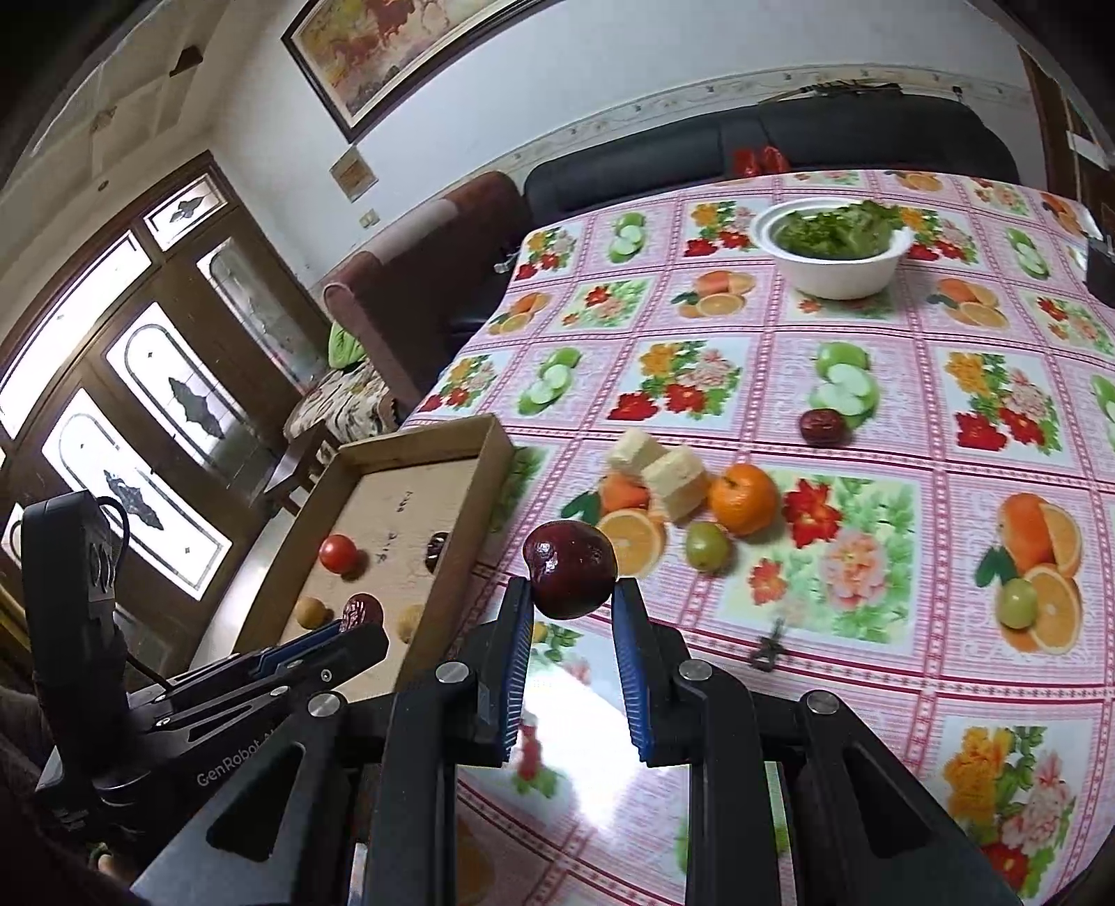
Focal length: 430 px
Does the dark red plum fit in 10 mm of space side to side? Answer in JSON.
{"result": false}
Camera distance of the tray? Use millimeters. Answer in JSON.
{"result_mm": 359}
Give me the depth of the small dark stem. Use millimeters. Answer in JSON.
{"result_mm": 168}
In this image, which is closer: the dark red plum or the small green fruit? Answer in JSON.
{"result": "dark red plum"}
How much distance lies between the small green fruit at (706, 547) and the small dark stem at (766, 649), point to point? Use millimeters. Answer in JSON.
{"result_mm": 58}
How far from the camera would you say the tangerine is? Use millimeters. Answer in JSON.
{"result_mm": 194}
